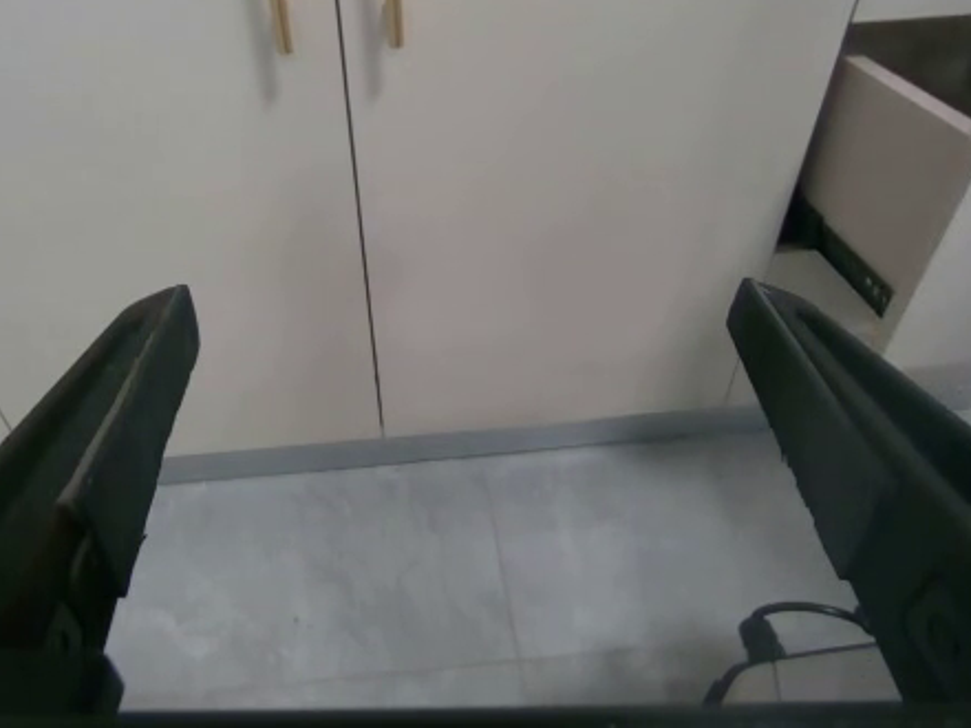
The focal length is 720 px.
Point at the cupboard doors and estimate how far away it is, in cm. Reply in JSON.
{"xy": [371, 155], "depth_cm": 61.2}
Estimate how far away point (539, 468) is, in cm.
95.7
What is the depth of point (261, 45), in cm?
54.0
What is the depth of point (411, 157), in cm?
61.7
